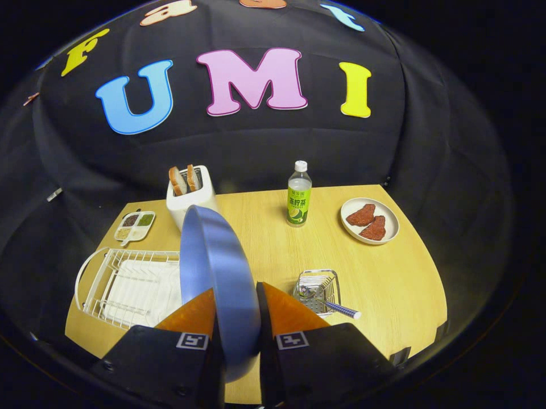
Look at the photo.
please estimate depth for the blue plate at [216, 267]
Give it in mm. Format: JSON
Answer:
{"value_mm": 90}
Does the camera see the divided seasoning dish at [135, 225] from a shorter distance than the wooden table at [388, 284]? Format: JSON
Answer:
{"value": false}
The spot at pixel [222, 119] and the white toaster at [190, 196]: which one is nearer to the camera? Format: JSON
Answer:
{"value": "white toaster at [190, 196]"}
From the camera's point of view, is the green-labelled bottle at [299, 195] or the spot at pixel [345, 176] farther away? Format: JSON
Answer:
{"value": "spot at pixel [345, 176]"}
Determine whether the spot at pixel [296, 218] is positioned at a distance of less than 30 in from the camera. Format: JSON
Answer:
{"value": true}
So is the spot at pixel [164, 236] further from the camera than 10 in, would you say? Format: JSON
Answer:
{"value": true}
